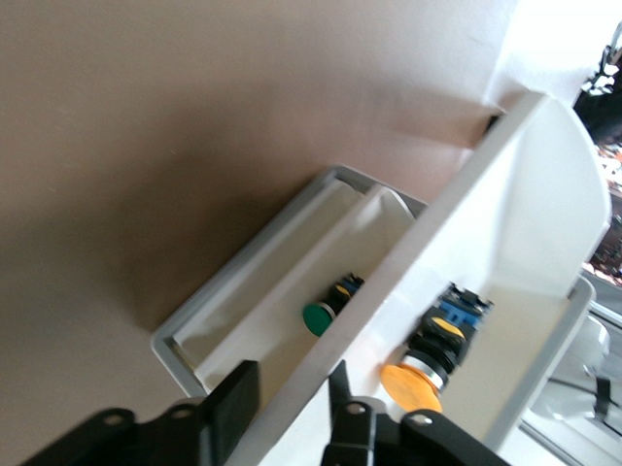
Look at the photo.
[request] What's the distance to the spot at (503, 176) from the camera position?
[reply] Roughly 25.7 cm.
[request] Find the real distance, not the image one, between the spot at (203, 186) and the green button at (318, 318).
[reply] Roughly 17.2 cm.
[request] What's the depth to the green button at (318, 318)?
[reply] Roughly 38.5 cm.
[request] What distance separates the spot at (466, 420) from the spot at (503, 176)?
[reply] Roughly 18.6 cm.
